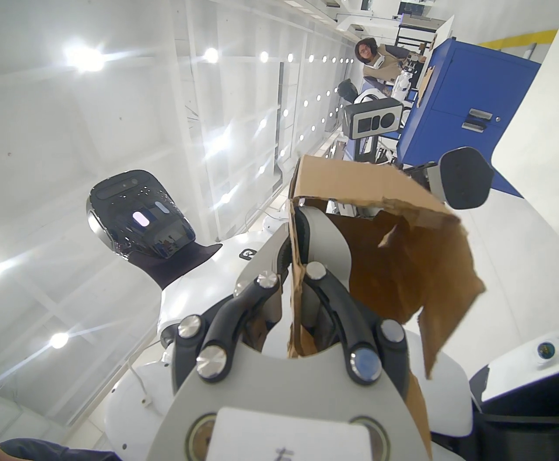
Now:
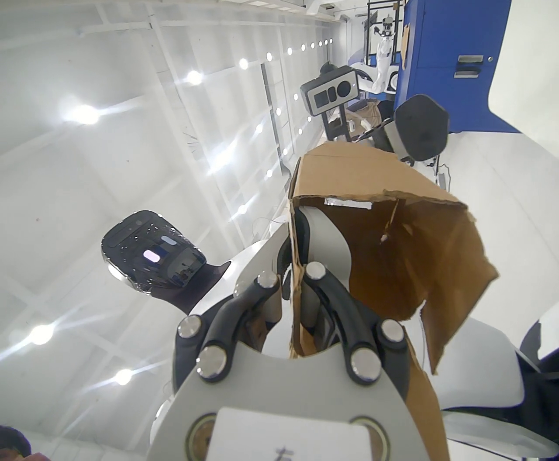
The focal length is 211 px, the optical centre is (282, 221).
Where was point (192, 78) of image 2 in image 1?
[209, 56]
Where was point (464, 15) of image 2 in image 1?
[485, 74]
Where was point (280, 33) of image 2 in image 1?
[306, 39]
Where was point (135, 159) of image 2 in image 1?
[128, 118]
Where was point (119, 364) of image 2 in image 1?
[57, 325]
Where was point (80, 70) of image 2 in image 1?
[97, 12]
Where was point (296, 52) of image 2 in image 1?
[317, 61]
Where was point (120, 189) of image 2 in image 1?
[105, 144]
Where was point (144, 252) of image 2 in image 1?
[133, 212]
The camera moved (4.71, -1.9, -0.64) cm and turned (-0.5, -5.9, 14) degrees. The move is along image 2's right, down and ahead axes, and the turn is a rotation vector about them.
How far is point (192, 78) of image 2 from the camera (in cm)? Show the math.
Same point in image 1: (209, 56)
Lens distortion: too large to triangulate
Depth ~ 378.7 cm
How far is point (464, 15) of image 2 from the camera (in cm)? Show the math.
Same point in image 1: (485, 74)
Lens distortion: too large to triangulate
Depth ~ 80.3 cm
